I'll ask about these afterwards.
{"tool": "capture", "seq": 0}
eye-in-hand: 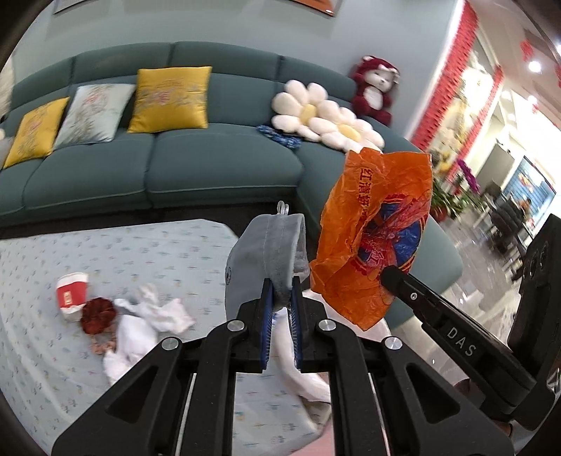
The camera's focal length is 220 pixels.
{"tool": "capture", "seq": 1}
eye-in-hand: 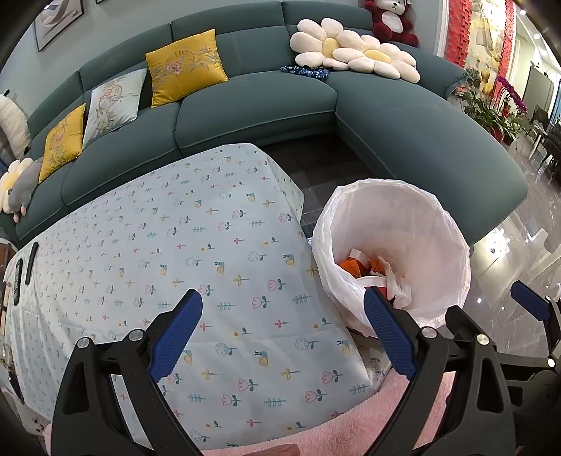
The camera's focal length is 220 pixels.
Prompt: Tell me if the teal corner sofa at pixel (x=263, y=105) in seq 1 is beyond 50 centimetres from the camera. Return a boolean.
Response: True

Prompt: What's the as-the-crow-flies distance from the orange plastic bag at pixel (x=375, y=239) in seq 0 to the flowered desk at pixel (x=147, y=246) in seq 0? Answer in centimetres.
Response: Close to 45.7 centimetres.

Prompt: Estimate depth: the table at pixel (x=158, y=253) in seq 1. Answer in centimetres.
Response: Maybe 31.4 centimetres.

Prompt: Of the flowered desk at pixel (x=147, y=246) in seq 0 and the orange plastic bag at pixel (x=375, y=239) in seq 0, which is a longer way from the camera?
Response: The flowered desk is the more distant one.

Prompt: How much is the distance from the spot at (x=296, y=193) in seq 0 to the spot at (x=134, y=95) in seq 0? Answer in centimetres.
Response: It's about 106.1 centimetres.

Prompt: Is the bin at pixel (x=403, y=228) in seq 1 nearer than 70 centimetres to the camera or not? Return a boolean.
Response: True

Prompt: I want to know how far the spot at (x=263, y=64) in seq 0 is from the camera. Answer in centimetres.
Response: I'd estimate 111.2 centimetres.

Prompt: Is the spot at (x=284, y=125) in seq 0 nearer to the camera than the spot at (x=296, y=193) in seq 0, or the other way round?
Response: The spot at (x=296, y=193) in seq 0 is nearer.

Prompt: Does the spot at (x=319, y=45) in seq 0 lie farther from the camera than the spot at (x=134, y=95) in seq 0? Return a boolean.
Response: True

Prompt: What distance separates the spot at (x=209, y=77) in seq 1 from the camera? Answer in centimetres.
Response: 85.1 centimetres from the camera.

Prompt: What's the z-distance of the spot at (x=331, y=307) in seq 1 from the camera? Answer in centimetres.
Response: About 24.6 centimetres.

